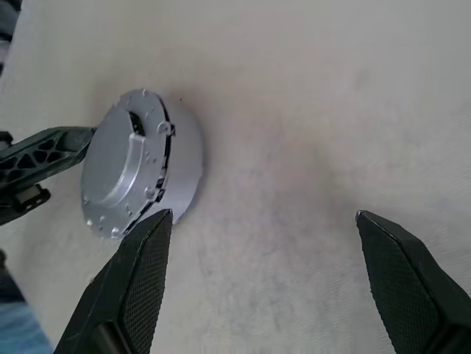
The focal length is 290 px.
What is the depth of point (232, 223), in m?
0.157
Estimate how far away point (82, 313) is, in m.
0.063
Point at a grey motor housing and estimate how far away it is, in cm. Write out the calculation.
Position in the image: (143, 162)
Endpoints: (109, 237), (173, 103)
Span in the image = sqrt((173 - 109)^2 + (237 - 103)^2) = 148 px
True span ≈ 8.4 cm
Distance from the camera = focal length * true span / span in the image = 290 * 8.4 / 148 = 16.5 cm
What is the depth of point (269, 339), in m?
0.134
